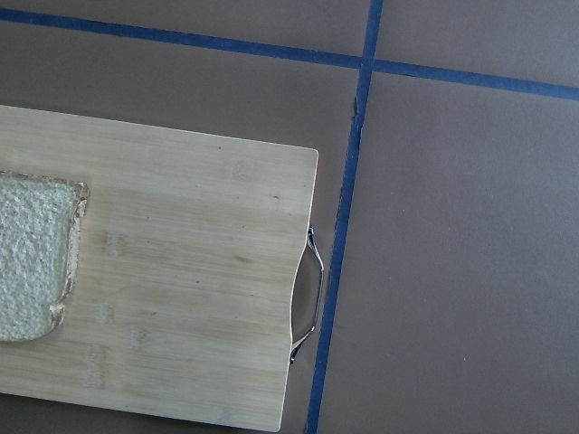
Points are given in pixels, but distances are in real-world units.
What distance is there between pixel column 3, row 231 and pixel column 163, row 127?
6.3 inches

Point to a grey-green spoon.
no grey-green spoon visible

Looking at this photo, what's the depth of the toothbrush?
not in this picture

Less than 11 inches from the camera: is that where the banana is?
no banana in view

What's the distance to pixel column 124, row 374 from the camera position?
14.1 inches

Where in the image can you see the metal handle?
column 321, row 282

